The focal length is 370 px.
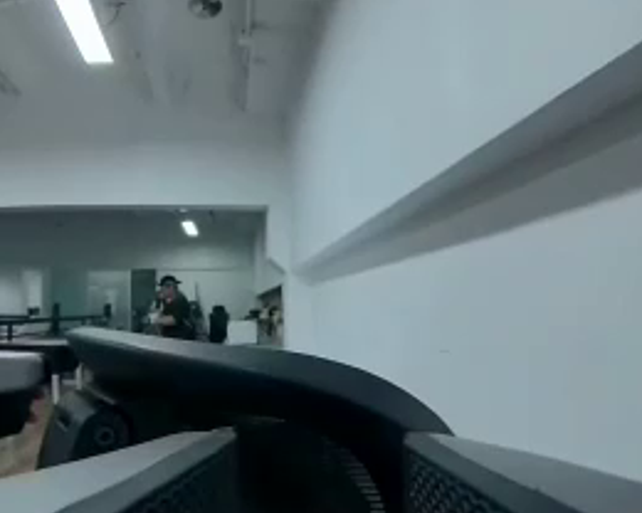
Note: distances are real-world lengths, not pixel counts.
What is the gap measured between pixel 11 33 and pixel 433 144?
3.426m

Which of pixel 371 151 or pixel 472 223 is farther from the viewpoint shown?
pixel 371 151

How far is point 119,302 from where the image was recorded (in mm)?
4593

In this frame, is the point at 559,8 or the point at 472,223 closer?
the point at 559,8

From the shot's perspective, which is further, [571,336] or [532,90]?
[571,336]

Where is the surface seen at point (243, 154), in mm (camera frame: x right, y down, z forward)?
(-748, -988, 3465)

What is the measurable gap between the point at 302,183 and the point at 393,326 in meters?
1.470

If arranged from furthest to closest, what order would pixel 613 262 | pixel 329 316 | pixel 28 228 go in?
1. pixel 28 228
2. pixel 329 316
3. pixel 613 262

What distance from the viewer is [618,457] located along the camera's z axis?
22.72 inches

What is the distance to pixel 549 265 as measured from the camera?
795 millimetres

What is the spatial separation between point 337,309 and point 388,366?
2.702 ft

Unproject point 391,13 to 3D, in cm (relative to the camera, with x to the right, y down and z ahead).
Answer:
(25.3, -86.0, 116.8)

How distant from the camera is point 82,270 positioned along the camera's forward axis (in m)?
4.577

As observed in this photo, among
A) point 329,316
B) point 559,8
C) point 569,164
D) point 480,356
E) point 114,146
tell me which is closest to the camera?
point 559,8

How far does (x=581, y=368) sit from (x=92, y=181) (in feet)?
12.271

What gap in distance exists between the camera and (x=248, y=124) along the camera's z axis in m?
3.514

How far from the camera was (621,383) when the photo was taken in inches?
23.43

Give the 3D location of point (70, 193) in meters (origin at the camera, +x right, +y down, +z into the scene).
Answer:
(-2.335, -0.582, 3.049)

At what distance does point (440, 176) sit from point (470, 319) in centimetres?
45.1

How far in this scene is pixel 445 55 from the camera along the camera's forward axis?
881 mm

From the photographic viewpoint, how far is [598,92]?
0.531 metres

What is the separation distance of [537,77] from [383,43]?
82.0 centimetres

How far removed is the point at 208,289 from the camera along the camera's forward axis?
5209mm
